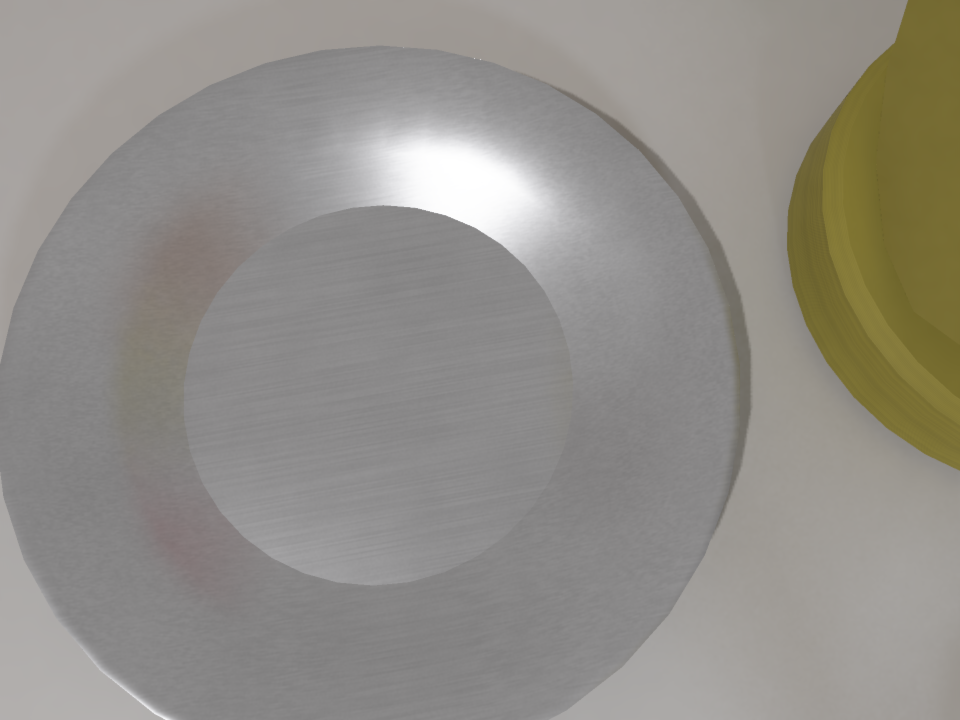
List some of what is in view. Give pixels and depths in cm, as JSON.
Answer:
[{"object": "plate", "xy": [368, 398], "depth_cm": 24.1}]

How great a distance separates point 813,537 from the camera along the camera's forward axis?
0.24 metres

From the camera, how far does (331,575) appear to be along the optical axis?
0.749 ft

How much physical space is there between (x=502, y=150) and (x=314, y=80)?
6.0cm

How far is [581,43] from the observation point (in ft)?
0.91

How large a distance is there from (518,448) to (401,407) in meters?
0.04

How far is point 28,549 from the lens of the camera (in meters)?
0.21

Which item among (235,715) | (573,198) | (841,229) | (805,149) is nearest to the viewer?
(235,715)

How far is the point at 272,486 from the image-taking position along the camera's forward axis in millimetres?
235

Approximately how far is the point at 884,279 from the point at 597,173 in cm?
8.4

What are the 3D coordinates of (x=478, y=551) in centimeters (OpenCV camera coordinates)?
(0.0, 5.3, 23.0)

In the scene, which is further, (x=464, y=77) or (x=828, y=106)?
(x=828, y=106)

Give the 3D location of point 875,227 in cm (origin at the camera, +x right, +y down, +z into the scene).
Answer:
(10.6, -3.6, 22.2)

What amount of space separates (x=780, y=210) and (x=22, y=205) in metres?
0.24

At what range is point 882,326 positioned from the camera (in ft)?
0.71

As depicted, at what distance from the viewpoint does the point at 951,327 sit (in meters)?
0.18

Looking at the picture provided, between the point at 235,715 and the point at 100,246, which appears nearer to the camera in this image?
the point at 235,715

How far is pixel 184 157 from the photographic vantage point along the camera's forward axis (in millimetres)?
245
